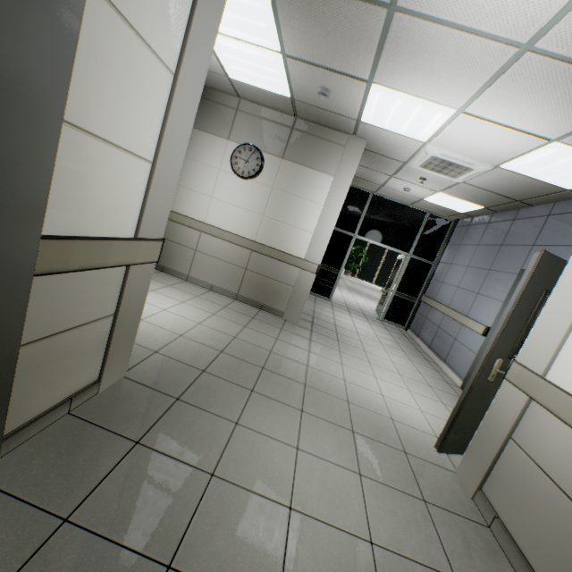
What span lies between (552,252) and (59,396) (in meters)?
5.79

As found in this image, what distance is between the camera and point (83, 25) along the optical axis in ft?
3.52

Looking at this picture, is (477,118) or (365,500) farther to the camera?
(477,118)

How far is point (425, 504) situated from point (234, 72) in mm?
5221

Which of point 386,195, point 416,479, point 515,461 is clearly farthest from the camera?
point 386,195

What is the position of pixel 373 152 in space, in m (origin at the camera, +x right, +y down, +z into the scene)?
(1.54, -2.36, 5.06)

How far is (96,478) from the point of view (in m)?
1.47

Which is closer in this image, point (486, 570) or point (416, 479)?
point (486, 570)

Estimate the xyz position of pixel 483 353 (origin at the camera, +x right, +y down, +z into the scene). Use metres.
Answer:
(1.80, 0.61, 2.61)

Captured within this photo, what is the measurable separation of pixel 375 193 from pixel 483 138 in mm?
4530

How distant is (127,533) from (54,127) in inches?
67.5

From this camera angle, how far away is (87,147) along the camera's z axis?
127 centimetres

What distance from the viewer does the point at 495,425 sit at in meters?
2.33

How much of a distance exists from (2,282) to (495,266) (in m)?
6.45

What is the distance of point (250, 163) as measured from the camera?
486cm

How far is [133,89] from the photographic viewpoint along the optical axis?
1399mm

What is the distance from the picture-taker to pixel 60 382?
1.64 meters

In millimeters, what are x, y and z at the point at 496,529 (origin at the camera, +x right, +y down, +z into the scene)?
(1486, 1720, 2020)

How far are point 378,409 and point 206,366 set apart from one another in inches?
76.4

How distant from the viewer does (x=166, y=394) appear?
2.25m

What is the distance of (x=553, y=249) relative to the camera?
13.4 feet

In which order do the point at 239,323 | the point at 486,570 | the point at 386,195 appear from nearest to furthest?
the point at 486,570 → the point at 239,323 → the point at 386,195

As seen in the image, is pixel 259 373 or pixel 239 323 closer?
pixel 259 373
